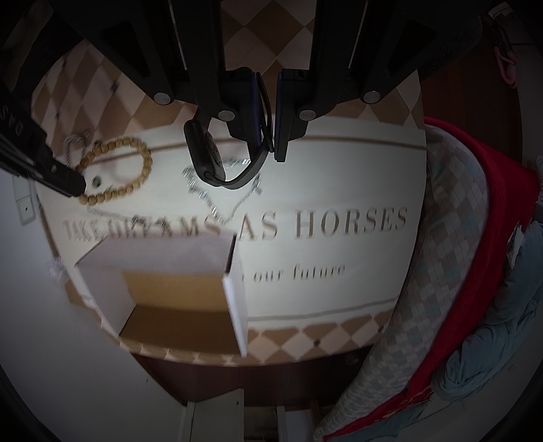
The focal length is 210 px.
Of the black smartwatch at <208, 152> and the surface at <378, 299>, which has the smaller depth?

black smartwatch at <208, 152>

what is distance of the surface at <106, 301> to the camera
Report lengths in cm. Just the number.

18.4

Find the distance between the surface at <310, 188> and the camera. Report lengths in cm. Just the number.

20.4

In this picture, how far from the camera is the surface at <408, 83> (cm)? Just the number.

16.6

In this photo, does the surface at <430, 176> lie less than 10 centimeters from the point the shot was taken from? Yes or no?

No.

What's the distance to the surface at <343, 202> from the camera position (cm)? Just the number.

21.0

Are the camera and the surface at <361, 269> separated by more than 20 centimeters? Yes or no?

Yes.

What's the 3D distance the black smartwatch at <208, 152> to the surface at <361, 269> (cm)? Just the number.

22.6

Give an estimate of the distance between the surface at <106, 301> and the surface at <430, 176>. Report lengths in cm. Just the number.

49.2

